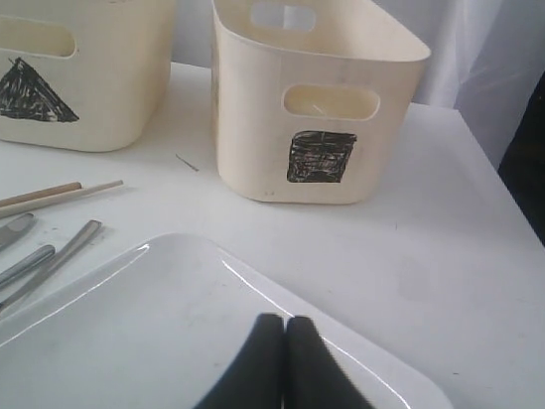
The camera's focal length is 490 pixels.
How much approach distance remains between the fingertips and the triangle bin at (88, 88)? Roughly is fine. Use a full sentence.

Along the gripper's pointing direction, the triangle bin at (88, 88) lies ahead of the fingertips by 12 in.

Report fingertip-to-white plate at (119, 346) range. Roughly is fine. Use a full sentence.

Right now, the white plate at (119, 346) is 8 in from the gripper tips.

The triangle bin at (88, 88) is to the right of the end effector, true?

no

